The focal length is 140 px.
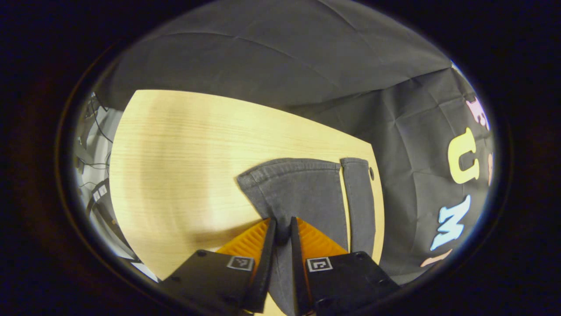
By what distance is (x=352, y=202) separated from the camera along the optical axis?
349 mm

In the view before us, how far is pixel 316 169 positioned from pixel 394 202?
35.89 inches

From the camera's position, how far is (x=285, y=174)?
0.20 metres

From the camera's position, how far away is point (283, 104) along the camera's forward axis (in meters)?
1.09

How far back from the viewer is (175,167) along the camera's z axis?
0.12 meters

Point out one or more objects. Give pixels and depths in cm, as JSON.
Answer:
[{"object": "light wooden table", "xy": [175, 149], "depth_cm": 12.6}]

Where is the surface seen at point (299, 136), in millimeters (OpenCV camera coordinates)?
(38, -56, 272)

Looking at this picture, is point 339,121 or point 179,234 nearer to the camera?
point 179,234

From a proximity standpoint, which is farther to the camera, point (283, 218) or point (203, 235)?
point (283, 218)

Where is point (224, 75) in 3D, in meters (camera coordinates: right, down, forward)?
(-0.321, -0.559, 0.615)

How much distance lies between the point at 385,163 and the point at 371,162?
14.40 inches

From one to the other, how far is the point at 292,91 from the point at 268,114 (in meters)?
0.85

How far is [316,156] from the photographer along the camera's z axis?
289 millimetres

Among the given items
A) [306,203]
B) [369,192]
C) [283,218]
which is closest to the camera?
[283,218]

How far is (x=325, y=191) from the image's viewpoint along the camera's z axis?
0.26 m

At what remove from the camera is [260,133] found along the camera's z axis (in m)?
0.21

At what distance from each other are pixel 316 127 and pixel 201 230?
0.32 m

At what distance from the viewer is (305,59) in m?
0.60
